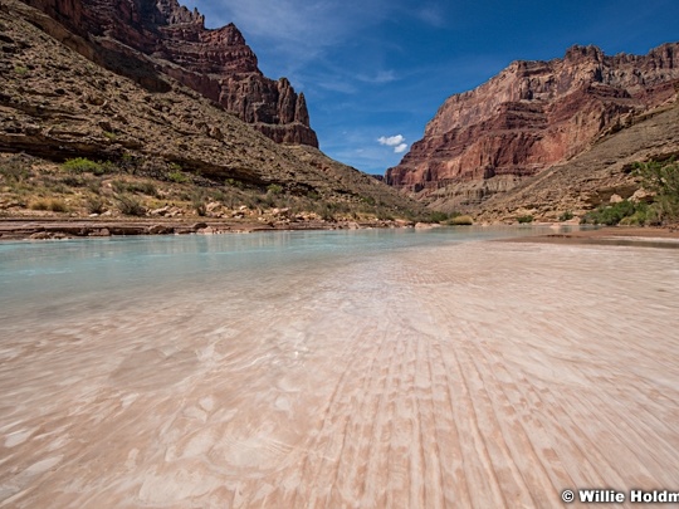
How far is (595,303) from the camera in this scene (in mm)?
3147

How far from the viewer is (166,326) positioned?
8.90 feet

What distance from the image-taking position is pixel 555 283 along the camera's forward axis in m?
4.16

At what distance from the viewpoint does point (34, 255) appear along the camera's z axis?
7.97 metres

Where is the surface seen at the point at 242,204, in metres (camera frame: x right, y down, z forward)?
(-8.21, -4.23, 27.50)

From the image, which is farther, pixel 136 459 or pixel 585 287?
pixel 585 287

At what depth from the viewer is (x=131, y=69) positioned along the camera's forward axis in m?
46.7

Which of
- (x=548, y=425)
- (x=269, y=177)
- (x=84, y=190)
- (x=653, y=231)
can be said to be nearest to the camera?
(x=548, y=425)

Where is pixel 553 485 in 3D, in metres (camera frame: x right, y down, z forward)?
(0.67, 0.72, 1.05)

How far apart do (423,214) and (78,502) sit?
60.8 meters

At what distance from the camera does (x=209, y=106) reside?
48.5 m

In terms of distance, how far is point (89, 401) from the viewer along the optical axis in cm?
156

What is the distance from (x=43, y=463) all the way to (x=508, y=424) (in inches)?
68.7

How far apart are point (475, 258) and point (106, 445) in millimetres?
7110

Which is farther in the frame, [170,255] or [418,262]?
[170,255]

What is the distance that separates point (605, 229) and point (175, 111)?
43.9m

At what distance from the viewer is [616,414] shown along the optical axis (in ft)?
4.58

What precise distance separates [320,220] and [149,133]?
744 inches

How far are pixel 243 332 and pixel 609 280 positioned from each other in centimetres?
445

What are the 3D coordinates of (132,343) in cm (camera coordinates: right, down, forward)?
(-148, 64, 232)

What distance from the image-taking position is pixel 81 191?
19072mm

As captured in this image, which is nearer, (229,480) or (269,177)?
(229,480)

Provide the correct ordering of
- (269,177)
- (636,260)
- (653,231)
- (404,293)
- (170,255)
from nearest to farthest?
(404,293) < (636,260) < (170,255) < (653,231) < (269,177)
